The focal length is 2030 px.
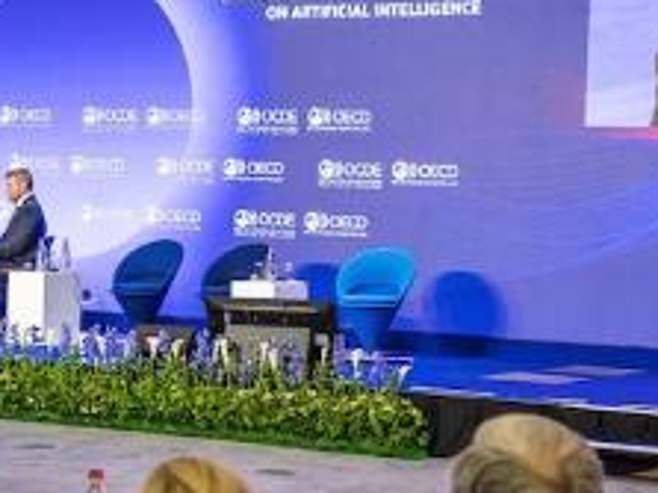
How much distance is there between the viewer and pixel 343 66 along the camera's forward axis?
12.9 m

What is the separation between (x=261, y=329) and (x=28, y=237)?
2.53 metres

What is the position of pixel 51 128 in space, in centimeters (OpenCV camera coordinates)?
(-193, -82, 1401)

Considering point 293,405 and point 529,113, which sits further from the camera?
point 529,113

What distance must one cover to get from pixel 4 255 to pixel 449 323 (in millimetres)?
2776

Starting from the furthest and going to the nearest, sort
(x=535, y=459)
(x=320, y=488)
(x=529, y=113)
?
1. (x=529, y=113)
2. (x=320, y=488)
3. (x=535, y=459)

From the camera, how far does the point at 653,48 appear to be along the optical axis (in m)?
11.9

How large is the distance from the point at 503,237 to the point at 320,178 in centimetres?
128

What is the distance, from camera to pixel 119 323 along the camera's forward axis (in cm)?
1348

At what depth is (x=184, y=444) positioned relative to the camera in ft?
32.4

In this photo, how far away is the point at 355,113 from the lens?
12.8m

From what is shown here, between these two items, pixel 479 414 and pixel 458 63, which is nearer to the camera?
pixel 479 414

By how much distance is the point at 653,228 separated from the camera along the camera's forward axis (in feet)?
39.2

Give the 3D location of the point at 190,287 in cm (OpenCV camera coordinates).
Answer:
(-91, 27, 1333)

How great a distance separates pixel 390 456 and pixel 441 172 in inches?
132

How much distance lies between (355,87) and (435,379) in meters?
2.62

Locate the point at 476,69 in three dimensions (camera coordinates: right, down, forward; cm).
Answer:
(90, -109, 1251)

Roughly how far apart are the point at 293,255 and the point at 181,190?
3.20ft

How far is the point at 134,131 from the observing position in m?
13.7

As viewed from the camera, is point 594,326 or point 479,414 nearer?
point 479,414

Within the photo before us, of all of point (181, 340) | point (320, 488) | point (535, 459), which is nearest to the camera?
point (535, 459)

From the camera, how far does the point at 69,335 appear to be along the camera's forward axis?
1112 centimetres

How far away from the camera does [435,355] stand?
41.2 ft
